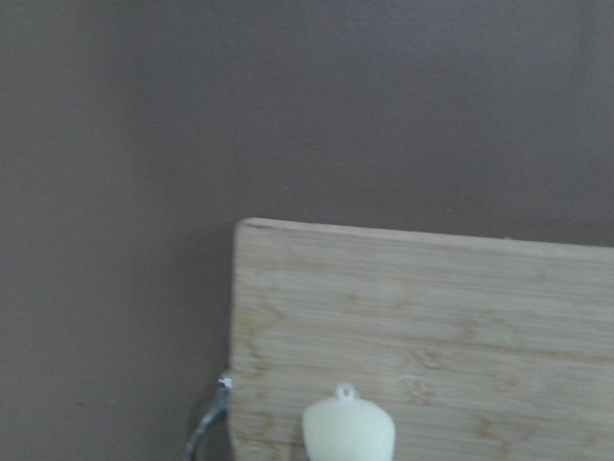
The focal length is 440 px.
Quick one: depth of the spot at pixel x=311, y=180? Its depth is about 18.2 centimeters.
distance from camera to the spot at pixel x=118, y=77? I'd estimate 18.4 centimeters.
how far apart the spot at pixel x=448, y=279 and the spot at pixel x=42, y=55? Straight line: 18.8 centimeters.
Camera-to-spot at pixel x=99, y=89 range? The spot at pixel x=99, y=89 sits about 18.5 centimeters away.
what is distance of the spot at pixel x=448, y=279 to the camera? The spot at pixel x=448, y=279 sits about 16.4 centimeters away.
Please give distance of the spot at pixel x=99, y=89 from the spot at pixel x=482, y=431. Estimated: 20.5 centimeters.
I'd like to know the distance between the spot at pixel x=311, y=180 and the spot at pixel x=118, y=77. Approximately 9.1 centimeters.
